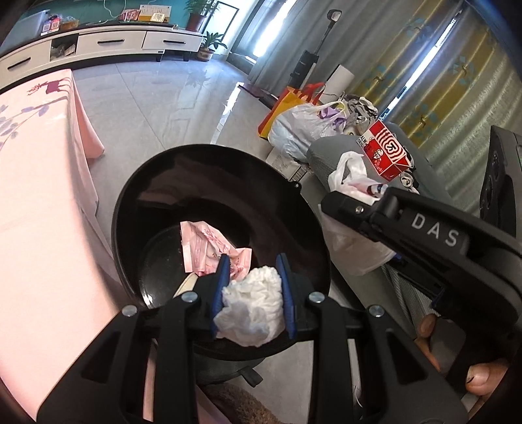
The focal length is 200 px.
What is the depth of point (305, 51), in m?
1.179
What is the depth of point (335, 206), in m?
0.125
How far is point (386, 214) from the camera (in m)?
0.070
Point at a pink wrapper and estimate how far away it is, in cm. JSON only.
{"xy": [204, 245], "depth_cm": 29.2}
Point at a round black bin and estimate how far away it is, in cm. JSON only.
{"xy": [223, 187], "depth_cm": 26.6}
